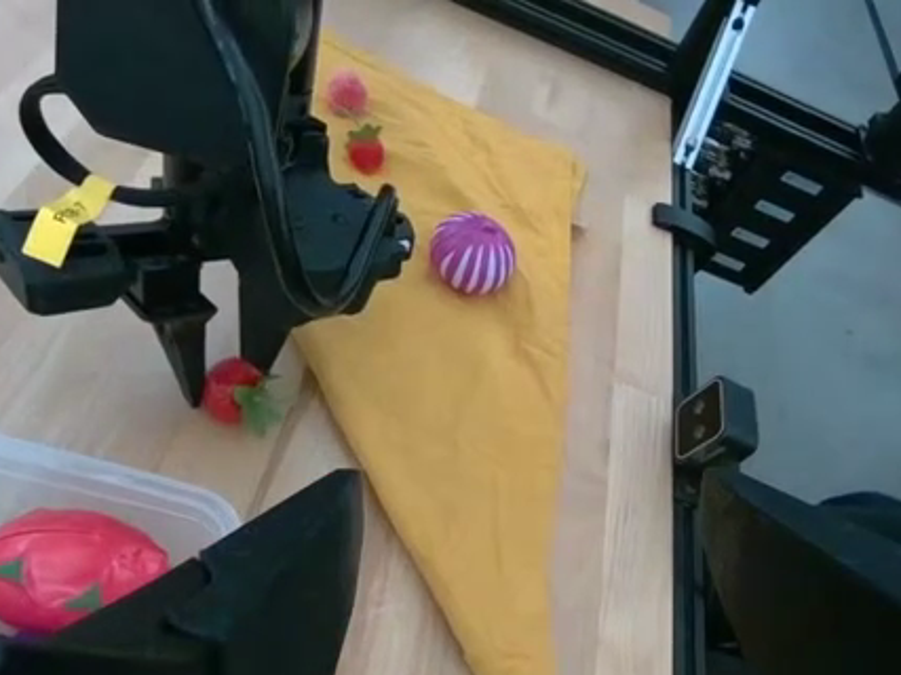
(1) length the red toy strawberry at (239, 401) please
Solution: The longest measurement of the red toy strawberry at (239, 401) is around 1.7 inches.
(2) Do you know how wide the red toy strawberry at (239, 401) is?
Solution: In reality, the red toy strawberry at (239, 401) is 1.2 inches wide.
